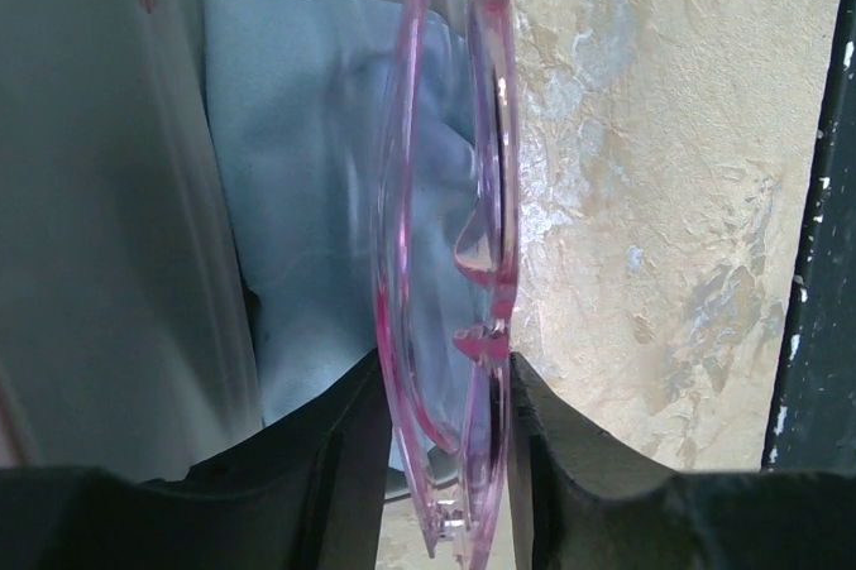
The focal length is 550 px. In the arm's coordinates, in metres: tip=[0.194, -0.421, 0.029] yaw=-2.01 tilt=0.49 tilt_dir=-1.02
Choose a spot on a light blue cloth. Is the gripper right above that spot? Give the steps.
Light blue cloth: at (299, 216)
Where the gripper would land: (446, 359)
Gap right in the picture ~ -0.034 m
Gap up in the picture ~ 0.042 m
Picture right, in the arm's axes = (cos(yaw), sin(yaw)) = (cos(-2.01), sin(-2.01)) = (-0.425, -0.905)
Picture up, in the arm's axes = (-sin(yaw), cos(yaw)) = (0.905, -0.425)
Move = gap right * picture right + gap up * picture up = -0.034 * (-0.425, -0.905) + 0.042 * (0.905, -0.425) = (0.052, 0.013) m
Target = tip + move = (0.194, -0.421) + (0.052, 0.013) = (0.246, -0.408) m
Length of the move = sqrt(0.052**2 + 0.013**2) = 0.054 m
Lined up (within 0.02 m)? 0.054 >= 0.02, so no
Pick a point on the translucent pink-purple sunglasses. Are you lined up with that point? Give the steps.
Translucent pink-purple sunglasses: at (444, 279)
Where the gripper would land: (446, 359)
Gap right in the picture ~ 0.001 m
Gap up in the picture ~ 0.021 m
Picture right, in the arm's axes = (cos(yaw), sin(yaw)) = (cos(-2.01), sin(-2.01)) = (-0.425, -0.905)
Picture up, in the arm's axes = (-sin(yaw), cos(yaw)) = (0.905, -0.425)
Move = gap right * picture right + gap up * picture up = 0.001 * (-0.425, -0.905) + 0.021 * (0.905, -0.425) = (0.019, -0.010) m
Target = tip + move = (0.194, -0.421) + (0.019, -0.010) = (0.213, -0.431) m
Length of the move = sqrt(0.019**2 + (-0.010)**2) = 0.021 m
Lined up (within 0.02 m)? 0.021 >= 0.02, so no
